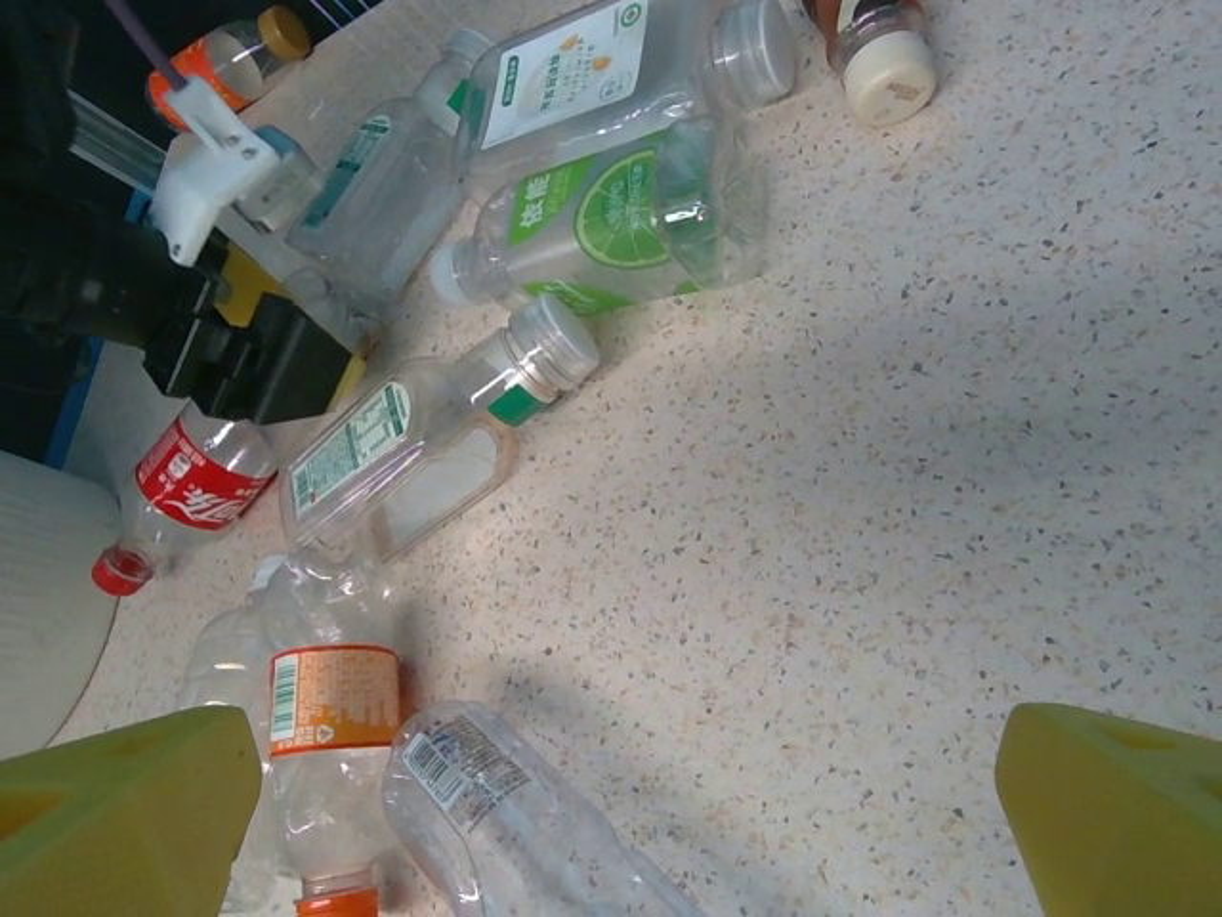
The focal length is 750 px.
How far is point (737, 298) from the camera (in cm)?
31.5
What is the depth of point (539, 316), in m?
0.311
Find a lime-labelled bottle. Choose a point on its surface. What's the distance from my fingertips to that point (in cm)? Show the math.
Where the fingertips would meet: pixel (624, 743), depth ≈ 9.3 cm
Lime-labelled bottle: pixel (655, 218), depth ≈ 28.3 cm
Ahead = object depth - fingertip depth = 28.3 - 9.3 = 19.0 cm
Right of the fingertips ≈ 1.5 cm
Down from the fingertips ≈ -12.8 cm
Total distance = √(ahead² + right² + down²) = √(19.0² + 1.5² + (-12.8)²) = 23.0 cm
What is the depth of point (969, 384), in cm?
25.2
